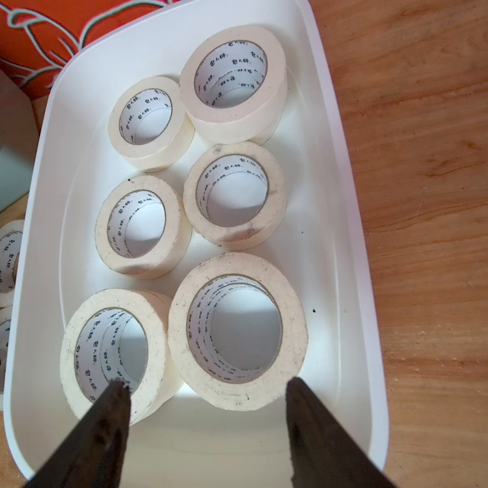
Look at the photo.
### gripper-frame offset to the white storage box located at 198,444?
To get to the white storage box located at 198,444: 1 cm to the left, 21 cm down and 10 cm forward.

### How much farther forward along the gripper's pointing direction is the cream tape roll located at 106,353 than the fingertips?
16 cm ahead.

### Is the cream tape roll located at 106,353 left or right of the gripper, and by how much?
About 12 cm to the left.

